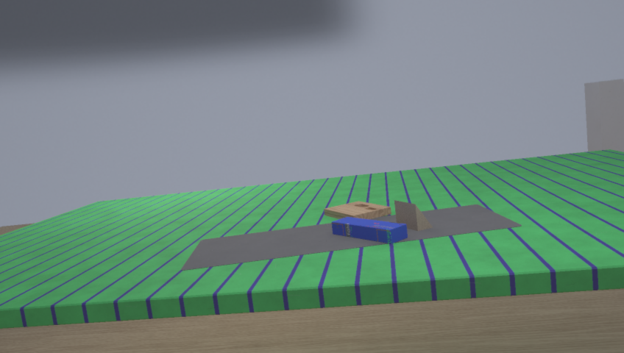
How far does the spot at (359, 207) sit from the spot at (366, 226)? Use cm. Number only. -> 21.0
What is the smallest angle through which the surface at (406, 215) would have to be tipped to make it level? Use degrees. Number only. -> 90
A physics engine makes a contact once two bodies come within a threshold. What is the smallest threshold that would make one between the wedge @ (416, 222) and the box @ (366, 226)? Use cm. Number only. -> 4.1
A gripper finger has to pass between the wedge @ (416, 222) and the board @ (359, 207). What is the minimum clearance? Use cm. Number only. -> 8.8
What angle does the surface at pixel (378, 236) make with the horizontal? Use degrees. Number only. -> 90
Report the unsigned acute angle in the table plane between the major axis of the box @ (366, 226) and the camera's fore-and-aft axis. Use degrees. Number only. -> 39
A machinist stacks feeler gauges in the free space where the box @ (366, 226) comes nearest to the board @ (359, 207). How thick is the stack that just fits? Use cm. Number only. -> 4.8
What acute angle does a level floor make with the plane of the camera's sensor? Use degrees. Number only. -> 83
